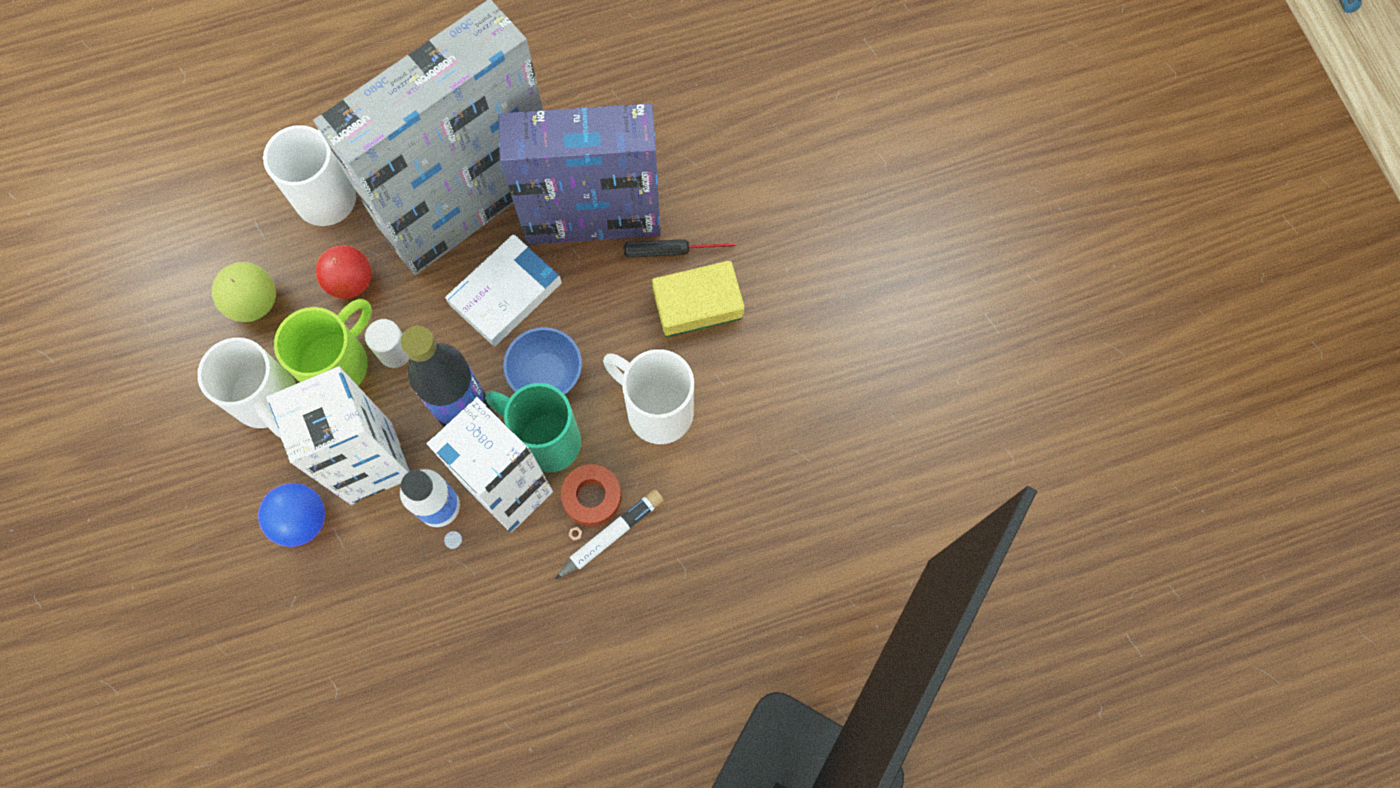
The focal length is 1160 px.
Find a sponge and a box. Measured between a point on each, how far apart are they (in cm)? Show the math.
Sponge: at (698, 299), depth ≈ 130.4 cm
Box: at (582, 172), depth ≈ 120.1 cm
Gap in the image plane ≈ 17.2 cm
Depth gap = 130.4 − 120.1 = 10.3 cm
Total distance = √(gap in the image plane² + depth gap²) = √(17.2² + 10.3²) = 20.0 cm
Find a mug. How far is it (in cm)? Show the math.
Location: (302, 163)
Edge pixels: (281, 131), (336, 222)
Span in the image = √((336 − 281)² + (222 − 131)²) = 106 px
Actual span ≈ 11.7 cm
Distance = focal length × actual span ÷ span in the image = 1160 × 11.7 ÷ 106 = 128.0 cm
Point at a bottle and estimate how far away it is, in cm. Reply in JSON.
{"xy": [429, 497], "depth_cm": 117.8}
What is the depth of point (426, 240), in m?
1.30
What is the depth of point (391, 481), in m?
1.26
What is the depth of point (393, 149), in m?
1.12
